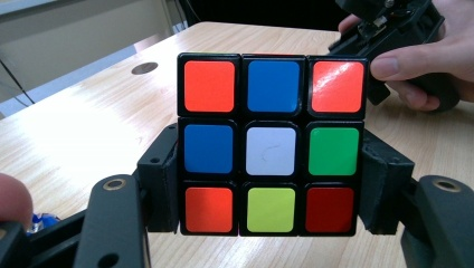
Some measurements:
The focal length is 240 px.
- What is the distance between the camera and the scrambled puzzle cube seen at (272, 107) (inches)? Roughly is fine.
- 3 in
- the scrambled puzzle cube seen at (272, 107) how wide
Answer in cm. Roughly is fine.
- 6 cm
